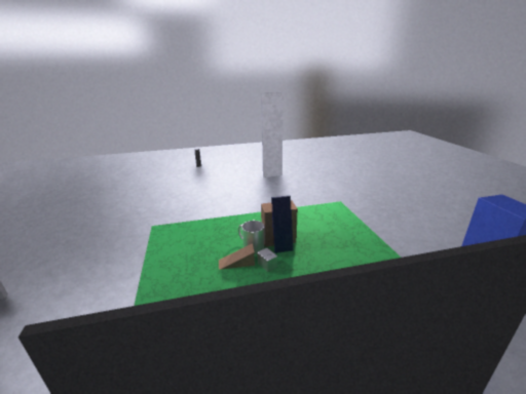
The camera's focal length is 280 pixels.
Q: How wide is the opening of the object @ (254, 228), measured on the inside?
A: 9 centimetres.
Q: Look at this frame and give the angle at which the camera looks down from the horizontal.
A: 26°.
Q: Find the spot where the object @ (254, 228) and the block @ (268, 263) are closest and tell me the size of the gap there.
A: 4 centimetres.
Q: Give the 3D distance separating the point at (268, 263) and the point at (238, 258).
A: 12 centimetres.
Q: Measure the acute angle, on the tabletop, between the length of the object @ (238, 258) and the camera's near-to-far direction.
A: 82°.
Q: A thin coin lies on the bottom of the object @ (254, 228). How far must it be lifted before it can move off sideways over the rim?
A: 10 centimetres.
